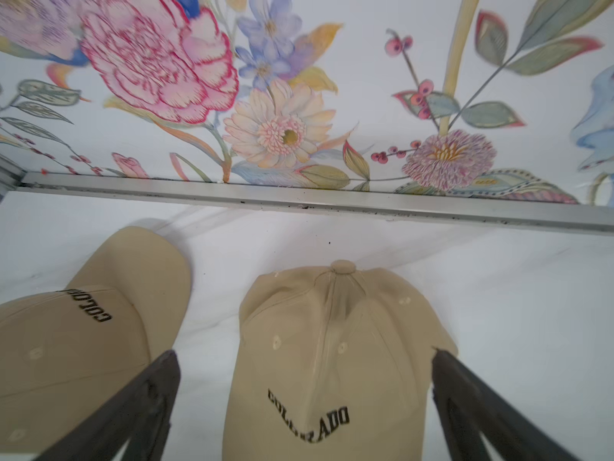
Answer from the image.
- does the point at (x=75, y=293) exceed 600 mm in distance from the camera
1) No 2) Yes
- 1
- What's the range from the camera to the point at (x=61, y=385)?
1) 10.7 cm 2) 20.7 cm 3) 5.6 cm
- 2
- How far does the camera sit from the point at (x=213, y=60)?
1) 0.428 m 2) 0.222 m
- 2
